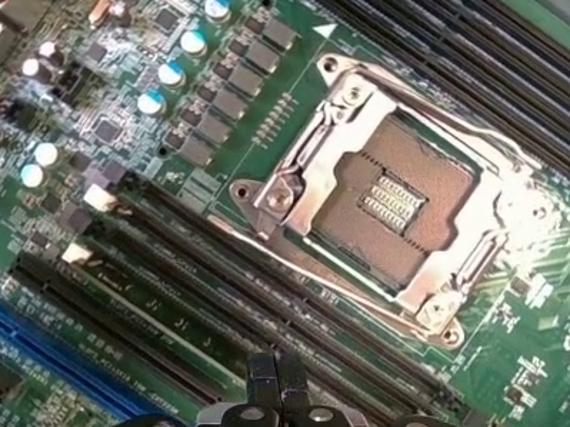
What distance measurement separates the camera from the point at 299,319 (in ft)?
0.676

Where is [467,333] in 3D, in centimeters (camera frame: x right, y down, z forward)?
(6.7, 4.4, 21.3)

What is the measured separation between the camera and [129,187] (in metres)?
0.187

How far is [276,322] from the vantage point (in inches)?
8.00

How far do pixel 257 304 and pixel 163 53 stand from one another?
0.097 metres

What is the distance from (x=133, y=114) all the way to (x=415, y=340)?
0.433 feet

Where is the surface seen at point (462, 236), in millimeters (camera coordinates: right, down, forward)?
(63, 8, 208)

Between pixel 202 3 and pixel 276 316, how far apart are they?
11.7 centimetres

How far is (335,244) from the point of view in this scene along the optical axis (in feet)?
0.676

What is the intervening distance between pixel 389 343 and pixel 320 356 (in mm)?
26

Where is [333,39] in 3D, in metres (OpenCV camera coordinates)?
(0.017, -0.063, 0.207)

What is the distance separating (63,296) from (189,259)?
0.046m

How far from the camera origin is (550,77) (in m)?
0.210

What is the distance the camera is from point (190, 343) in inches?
8.03

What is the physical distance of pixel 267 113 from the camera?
20.5cm

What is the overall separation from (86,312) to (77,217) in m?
0.035

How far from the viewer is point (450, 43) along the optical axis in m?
0.206

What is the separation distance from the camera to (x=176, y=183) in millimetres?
203
